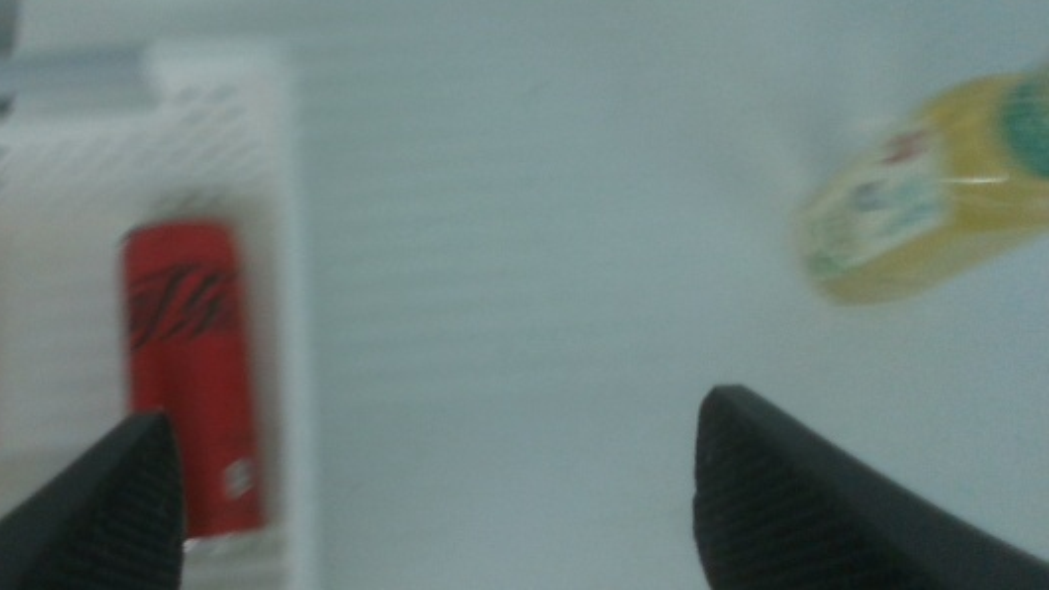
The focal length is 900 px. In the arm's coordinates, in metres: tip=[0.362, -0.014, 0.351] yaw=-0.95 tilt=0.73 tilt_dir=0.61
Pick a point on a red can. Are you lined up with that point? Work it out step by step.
Red can: at (185, 292)
Where the gripper would land if lowered straight down: (435, 543)
Error right in the picture ≈ -0.110 m
Error up in the picture ≈ 0.109 m
Picture right, in the arm's axes = (cos(yaw), sin(yaw)) = (cos(-0.95), sin(-0.95)) = (0.582, -0.813)
Picture up, in the arm's axes = (-sin(yaw), cos(yaw)) = (0.813, 0.582)
Move = error right × picture right + error up × picture up = -0.110 × (0.582, -0.813) + 0.109 × (0.813, 0.582) = (0.025, 0.153) m
Target = tip + move = (0.362, -0.014) + (0.025, 0.153) = (0.387, 0.139) m
Length of the move = √(0.025² + 0.153²) = 0.155 m
Lined up (within 0.02 m)? 0.155 ≥ 0.02, so no
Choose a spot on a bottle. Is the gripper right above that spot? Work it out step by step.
Bottle: at (937, 202)
Where the gripper would land if lowered straight down: (435, 543)
Error right in the picture ≈ 0.193 m
Error up in the picture ≈ 0.113 m
Picture right, in the arm's axes = (cos(yaw), sin(yaw)) = (cos(-0.95), sin(-0.95)) = (0.582, -0.813)
Picture up, in the arm's axes = (-sin(yaw), cos(yaw)) = (0.813, 0.582)
Move = error right × picture right + error up × picture up = 0.193 × (0.582, -0.813) + 0.113 × (0.813, 0.582) = (0.204, -0.091) m
Target = tip + move = (0.362, -0.014) + (0.204, -0.091) = (0.566, -0.105) m
Length of the move = √(0.204² + (-0.091)²) = 0.223 m
Lined up (within 0.02 m)? 0.223 ≥ 0.02, so no
